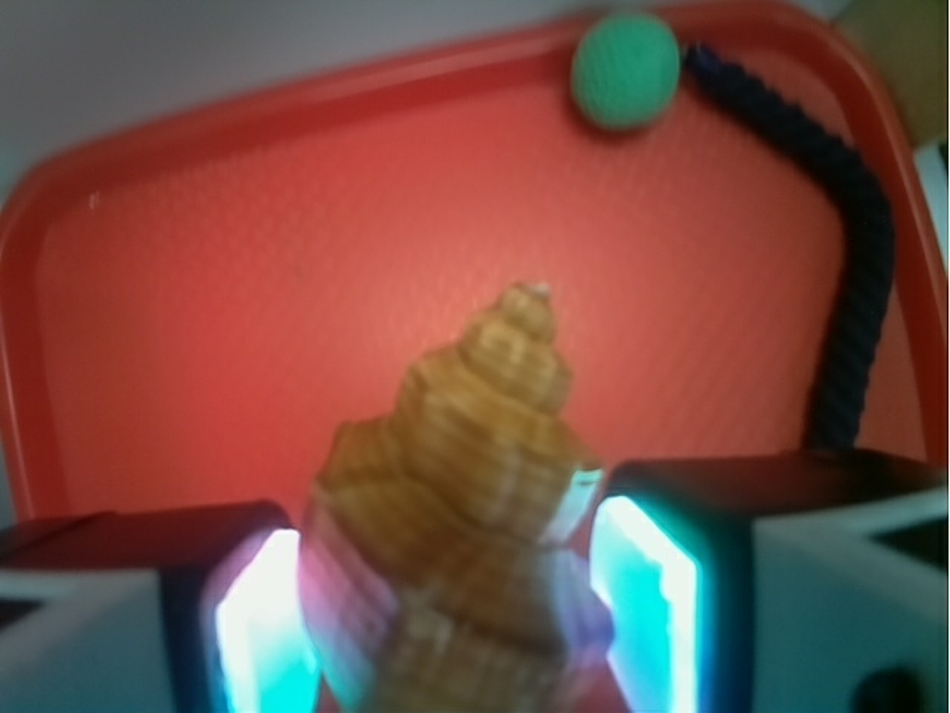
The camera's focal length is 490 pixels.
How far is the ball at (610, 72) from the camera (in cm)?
18.3
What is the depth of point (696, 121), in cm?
19.9
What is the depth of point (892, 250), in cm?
18.3
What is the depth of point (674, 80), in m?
0.18
